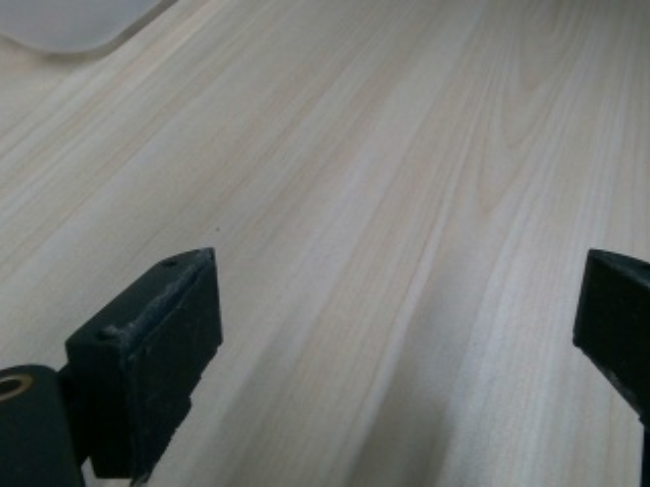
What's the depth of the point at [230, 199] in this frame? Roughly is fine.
I'd estimate 0.15 metres.

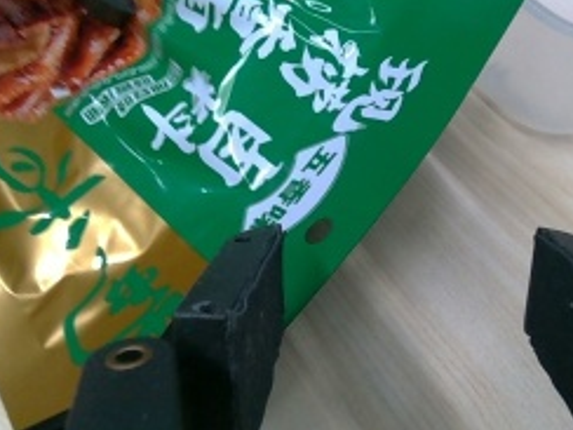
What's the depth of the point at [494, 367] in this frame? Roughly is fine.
I'd estimate 0.13 metres.

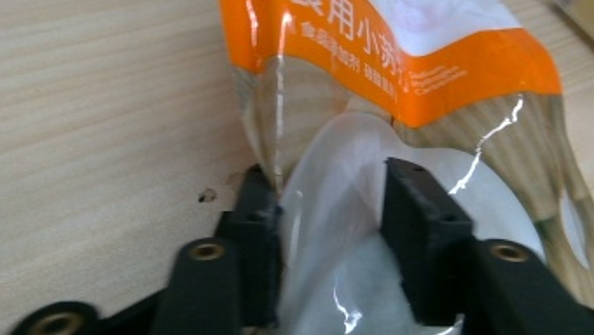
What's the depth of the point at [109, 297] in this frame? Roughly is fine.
I'd estimate 0.11 metres.

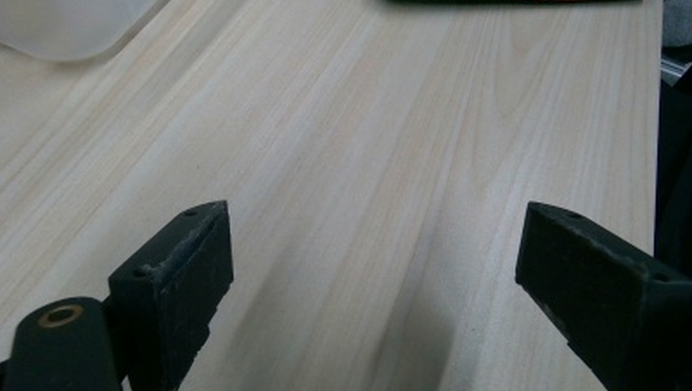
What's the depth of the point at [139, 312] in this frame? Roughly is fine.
I'd estimate 0.06 metres.

